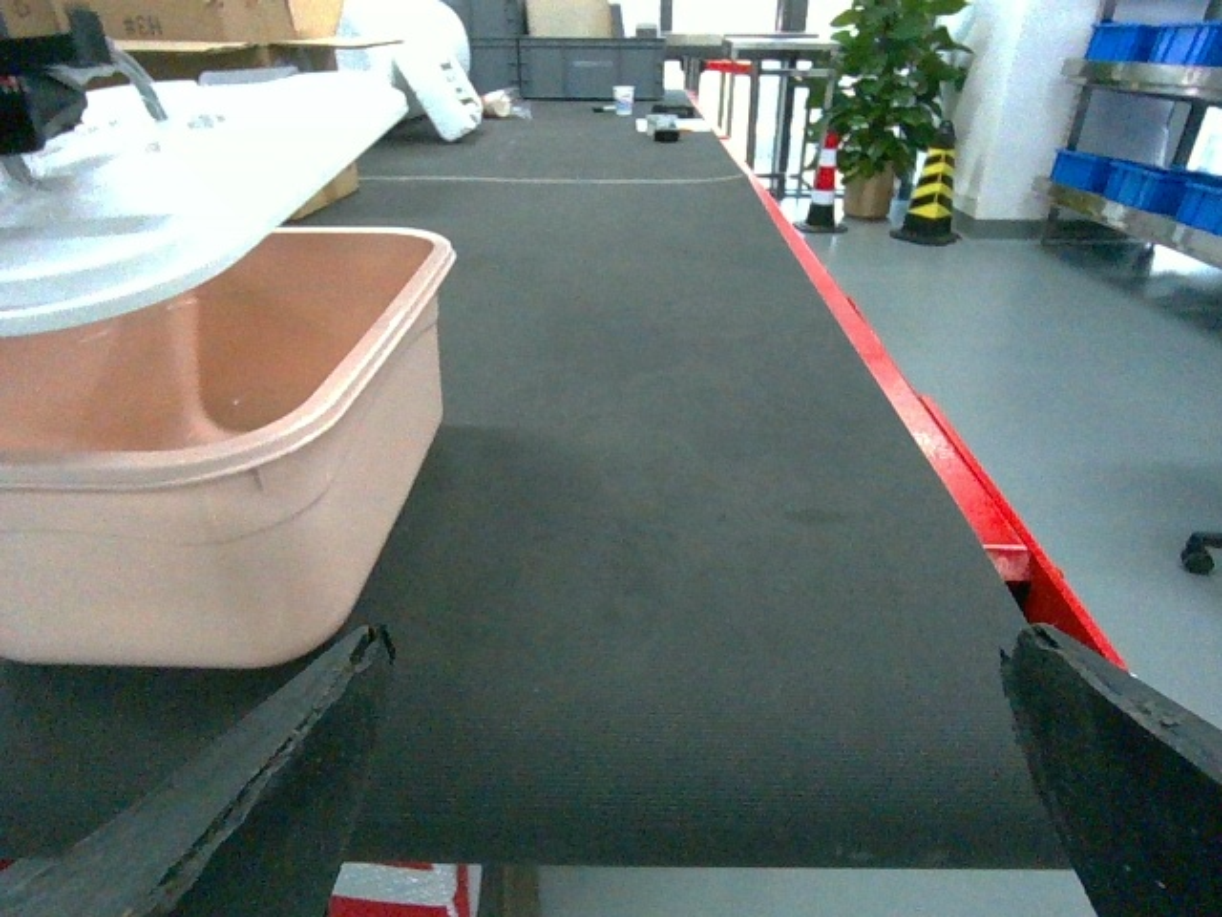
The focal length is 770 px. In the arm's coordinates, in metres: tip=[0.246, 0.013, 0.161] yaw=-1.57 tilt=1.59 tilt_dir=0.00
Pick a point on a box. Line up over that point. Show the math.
Box: pixel (210, 537)
Where the gripper would land: below the picture
Offset right in the picture ≈ -0.179 m
Offset up in the picture ≈ 0.179 m
Picture right, in the arm's axes = (cos(yaw), sin(yaw)) = (cos(-1.57), sin(-1.57)) = (0.001, -1.000)
Picture up, in the arm's axes = (-sin(yaw), cos(yaw)) = (1.000, 0.001)
Move = offset right · picture right + offset up · picture up = -0.179 · (0.001, -1.000) + 0.179 · (1.000, 0.001) = (0.179, 0.179) m
Goal = tip + move = (0.246, 0.013) + (0.179, 0.179) = (0.425, 0.192) m
Length of the move = √(0.179² + 0.179²) = 0.253 m
Lined up before moving (within 0.02 m)? 0.253 ≥ 0.02, so no
